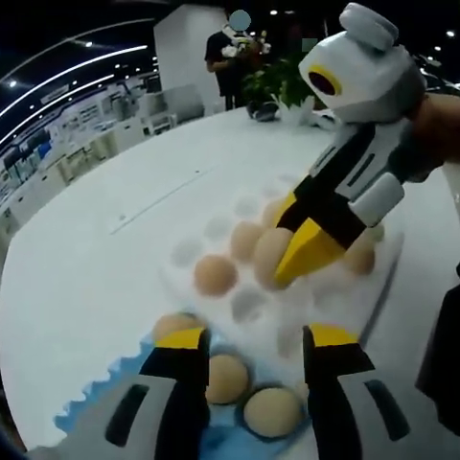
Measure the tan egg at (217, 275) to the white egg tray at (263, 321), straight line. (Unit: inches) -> 2.3 inches
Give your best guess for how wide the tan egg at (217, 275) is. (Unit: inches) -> 1.6 inches
